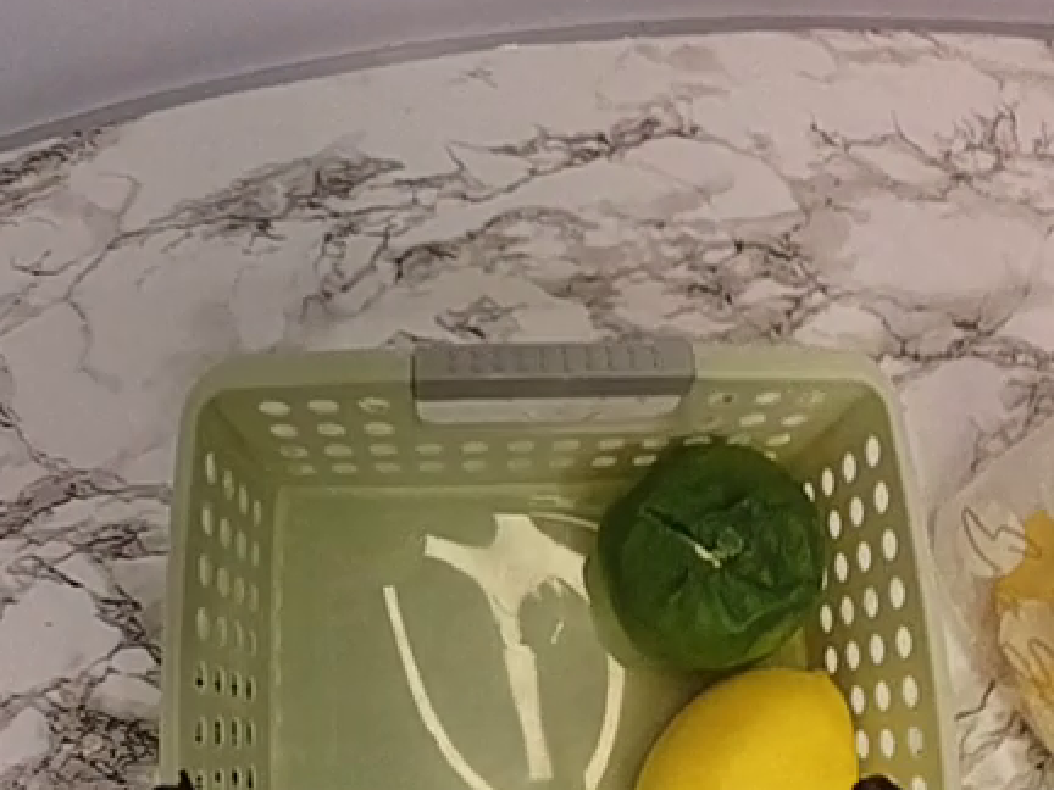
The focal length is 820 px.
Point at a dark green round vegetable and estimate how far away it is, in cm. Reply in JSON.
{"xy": [711, 544], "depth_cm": 23.7}
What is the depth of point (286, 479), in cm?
28.3
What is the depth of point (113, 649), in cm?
26.7
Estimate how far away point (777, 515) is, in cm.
24.1
